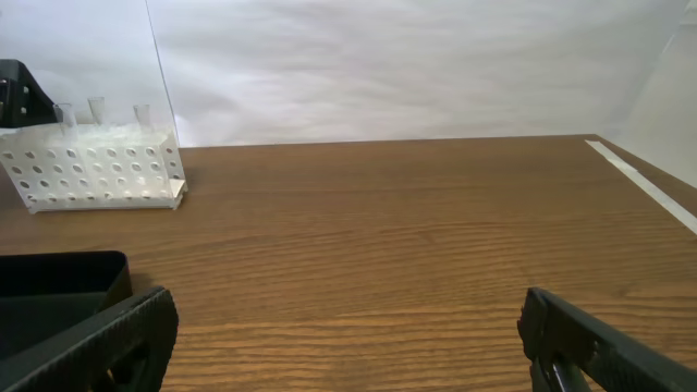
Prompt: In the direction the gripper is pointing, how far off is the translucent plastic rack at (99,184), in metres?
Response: Something like 0.27 metres.

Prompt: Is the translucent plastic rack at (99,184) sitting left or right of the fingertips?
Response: Left, no doubt.

